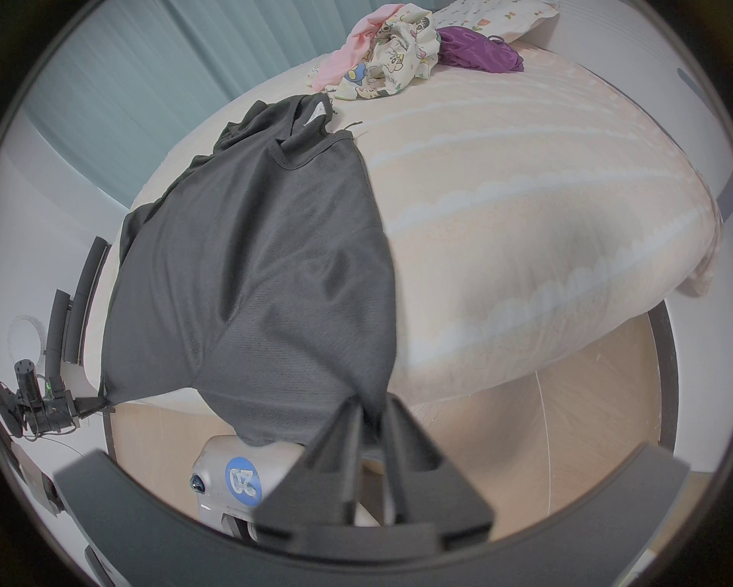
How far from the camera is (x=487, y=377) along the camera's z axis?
0.338 ft

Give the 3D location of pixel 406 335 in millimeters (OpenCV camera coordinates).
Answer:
(21, 22, 101)

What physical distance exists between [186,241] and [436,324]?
284mm

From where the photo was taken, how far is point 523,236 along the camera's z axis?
9.9 centimetres

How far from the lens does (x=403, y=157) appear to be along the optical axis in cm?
14.3

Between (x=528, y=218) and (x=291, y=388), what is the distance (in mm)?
179

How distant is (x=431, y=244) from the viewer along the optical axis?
11.2 cm

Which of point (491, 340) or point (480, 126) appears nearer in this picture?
point (491, 340)

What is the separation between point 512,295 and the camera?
0.093 m

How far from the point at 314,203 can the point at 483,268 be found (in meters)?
0.127

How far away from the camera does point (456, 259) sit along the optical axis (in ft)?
0.347

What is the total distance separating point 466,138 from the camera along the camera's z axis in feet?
0.450

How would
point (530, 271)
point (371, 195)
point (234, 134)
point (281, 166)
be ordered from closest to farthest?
point (530, 271) < point (371, 195) < point (281, 166) < point (234, 134)

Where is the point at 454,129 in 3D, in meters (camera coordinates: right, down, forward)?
(0.085, -0.157, 0.145)

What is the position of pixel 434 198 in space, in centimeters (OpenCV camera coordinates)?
(4.6, -6.4, 12.2)

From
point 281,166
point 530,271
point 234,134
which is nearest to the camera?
point 530,271

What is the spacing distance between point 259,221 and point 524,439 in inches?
27.36

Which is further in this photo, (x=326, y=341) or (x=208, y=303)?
(x=208, y=303)

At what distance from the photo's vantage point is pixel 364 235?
11.9 cm

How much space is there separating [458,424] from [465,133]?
0.571m

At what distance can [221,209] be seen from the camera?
7.22 inches

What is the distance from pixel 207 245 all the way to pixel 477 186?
9.80 inches

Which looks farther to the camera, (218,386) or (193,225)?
(193,225)
